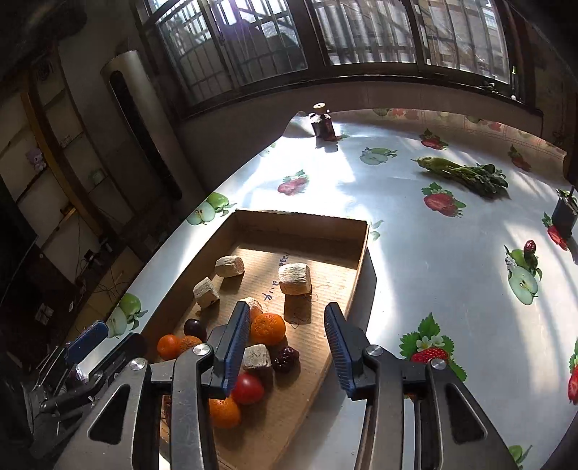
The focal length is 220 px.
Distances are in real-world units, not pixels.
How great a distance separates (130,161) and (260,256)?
1817 millimetres

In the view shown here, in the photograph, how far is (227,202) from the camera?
417mm

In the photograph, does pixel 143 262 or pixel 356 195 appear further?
pixel 143 262

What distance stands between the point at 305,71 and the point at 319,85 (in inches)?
8.08

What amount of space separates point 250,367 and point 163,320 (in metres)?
0.144

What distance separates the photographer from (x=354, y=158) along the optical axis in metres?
0.424

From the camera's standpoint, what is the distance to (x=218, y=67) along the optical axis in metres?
1.272

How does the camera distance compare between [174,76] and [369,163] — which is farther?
[174,76]

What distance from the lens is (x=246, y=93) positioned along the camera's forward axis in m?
1.292

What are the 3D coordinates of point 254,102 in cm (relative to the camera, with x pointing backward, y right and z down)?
(-122.2, -20.2, -97.4)

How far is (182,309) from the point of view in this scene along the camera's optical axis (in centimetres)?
26.6

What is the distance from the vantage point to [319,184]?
0.387 metres

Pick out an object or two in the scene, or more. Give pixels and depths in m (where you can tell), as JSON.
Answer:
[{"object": "small dark box", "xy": [563, 214]}, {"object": "orange", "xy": [268, 328], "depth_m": 0.194}, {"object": "fruit-print cloth", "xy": [433, 253], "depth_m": 0.226}, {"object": "small beige block", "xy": [252, 303]}, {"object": "small dark jar", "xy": [323, 124], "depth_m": 0.519}]

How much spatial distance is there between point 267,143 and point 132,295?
141.5 cm

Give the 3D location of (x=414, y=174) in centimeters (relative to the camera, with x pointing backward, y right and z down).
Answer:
(-34.0, 23.7, -13.9)

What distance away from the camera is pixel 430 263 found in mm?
219

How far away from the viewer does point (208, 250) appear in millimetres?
301

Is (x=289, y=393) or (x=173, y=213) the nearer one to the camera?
(x=289, y=393)
